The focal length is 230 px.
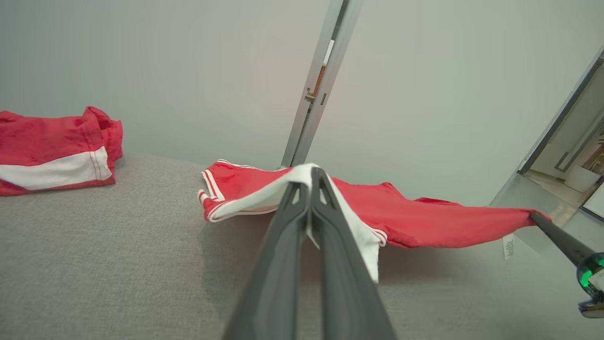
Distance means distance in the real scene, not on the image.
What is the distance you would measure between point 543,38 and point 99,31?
4.222 feet

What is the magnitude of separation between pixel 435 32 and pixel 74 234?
2.845 ft

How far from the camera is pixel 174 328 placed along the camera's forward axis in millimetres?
173

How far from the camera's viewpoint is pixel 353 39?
0.619m

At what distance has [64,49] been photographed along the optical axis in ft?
1.641

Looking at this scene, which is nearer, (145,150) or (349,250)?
(349,250)

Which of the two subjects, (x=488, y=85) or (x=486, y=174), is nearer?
(x=488, y=85)

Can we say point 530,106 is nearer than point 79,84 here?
No

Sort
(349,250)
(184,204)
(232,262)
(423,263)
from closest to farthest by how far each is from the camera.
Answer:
(349,250) < (232,262) < (184,204) < (423,263)

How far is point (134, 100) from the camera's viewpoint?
58.0cm

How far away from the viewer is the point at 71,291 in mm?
171

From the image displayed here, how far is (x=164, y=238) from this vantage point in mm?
238

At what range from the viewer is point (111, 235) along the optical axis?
222 millimetres

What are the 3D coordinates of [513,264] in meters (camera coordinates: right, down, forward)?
(0.405, 0.196, 0.418)

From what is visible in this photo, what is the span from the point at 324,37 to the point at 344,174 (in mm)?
444

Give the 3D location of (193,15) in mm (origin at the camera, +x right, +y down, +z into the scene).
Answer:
(-251, -339, 522)

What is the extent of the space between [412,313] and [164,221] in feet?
0.972

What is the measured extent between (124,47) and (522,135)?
4.511 feet

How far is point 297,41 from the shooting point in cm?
59.3

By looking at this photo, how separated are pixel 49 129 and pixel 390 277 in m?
0.447

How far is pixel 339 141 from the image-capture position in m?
0.757

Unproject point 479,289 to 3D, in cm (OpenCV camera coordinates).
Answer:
(25.8, 18.5, 32.1)

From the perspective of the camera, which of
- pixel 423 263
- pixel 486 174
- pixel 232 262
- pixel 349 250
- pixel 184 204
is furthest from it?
pixel 486 174
